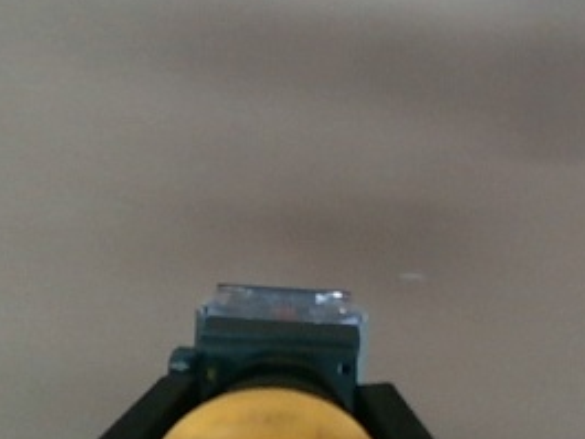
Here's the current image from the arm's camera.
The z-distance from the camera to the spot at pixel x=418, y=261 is 397 mm.
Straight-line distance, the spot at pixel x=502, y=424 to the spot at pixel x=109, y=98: 242 mm.
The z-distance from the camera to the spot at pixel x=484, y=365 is 412 mm.
